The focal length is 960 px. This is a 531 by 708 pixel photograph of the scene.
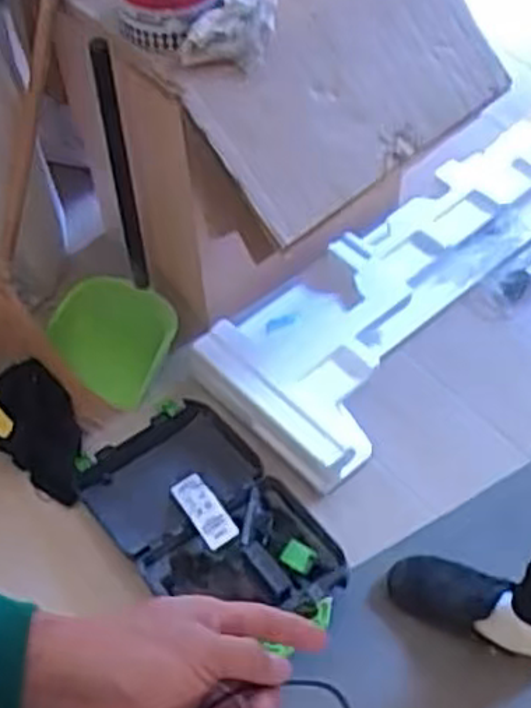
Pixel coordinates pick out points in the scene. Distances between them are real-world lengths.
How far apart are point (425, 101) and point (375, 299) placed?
1.268 feet

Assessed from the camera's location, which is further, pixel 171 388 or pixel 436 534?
pixel 171 388

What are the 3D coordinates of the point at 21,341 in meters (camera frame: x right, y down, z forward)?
(-0.449, -0.022, 1.775)

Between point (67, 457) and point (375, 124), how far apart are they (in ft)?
2.490

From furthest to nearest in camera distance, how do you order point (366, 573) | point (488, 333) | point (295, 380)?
point (488, 333)
point (295, 380)
point (366, 573)

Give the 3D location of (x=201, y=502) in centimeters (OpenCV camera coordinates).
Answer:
(-10.3, 24.0, 153.4)

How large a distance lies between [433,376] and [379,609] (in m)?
0.521

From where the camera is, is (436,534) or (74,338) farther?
(74,338)

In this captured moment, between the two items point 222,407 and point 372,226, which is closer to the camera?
point 222,407

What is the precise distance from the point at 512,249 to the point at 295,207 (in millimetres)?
646

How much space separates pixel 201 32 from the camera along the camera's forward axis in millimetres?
1390

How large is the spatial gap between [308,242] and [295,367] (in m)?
0.284

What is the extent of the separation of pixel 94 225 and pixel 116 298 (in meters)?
0.228

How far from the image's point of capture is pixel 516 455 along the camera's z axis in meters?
1.638

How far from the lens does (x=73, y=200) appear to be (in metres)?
2.044

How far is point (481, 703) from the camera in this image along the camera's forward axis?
1.427m

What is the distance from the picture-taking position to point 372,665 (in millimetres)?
1467

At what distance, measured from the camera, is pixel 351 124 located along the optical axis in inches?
57.25

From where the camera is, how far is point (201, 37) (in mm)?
1389

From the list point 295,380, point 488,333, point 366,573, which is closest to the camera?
point 366,573

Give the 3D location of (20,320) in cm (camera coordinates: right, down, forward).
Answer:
(-45.2, -6.0, 177.8)

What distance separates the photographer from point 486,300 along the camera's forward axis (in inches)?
73.87

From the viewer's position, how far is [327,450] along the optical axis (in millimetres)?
1581
